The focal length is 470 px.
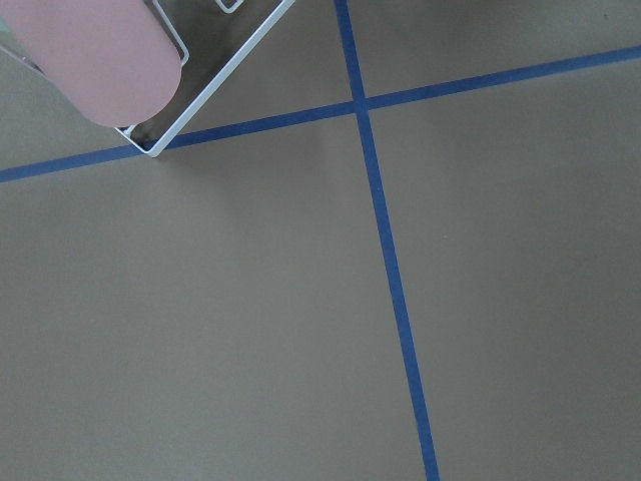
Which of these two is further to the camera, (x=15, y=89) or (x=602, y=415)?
(x=15, y=89)

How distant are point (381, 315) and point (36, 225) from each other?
0.946ft

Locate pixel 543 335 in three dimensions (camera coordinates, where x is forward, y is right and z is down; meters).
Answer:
(0.363, 0.173, 0.072)

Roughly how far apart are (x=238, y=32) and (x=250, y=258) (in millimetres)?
183

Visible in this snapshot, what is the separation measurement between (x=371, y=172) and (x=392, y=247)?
0.202ft

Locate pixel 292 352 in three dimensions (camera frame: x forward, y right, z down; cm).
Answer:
(36.8, -2.2, 8.6)

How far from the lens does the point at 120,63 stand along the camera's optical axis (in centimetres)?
27.9

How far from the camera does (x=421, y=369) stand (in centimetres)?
36.5

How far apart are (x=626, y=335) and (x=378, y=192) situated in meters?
0.222

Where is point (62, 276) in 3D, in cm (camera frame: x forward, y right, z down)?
(37.7, -20.9, 2.7)

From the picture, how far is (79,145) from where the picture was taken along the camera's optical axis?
0.381m

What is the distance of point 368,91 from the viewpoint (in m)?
0.375

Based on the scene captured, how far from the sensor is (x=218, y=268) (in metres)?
0.373

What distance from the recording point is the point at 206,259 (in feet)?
1.225

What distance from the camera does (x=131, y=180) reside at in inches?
14.88

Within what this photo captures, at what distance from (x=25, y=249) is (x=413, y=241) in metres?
0.314

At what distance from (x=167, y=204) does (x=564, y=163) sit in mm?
318

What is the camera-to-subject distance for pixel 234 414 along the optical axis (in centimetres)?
36.8

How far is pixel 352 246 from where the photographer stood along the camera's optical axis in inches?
14.58
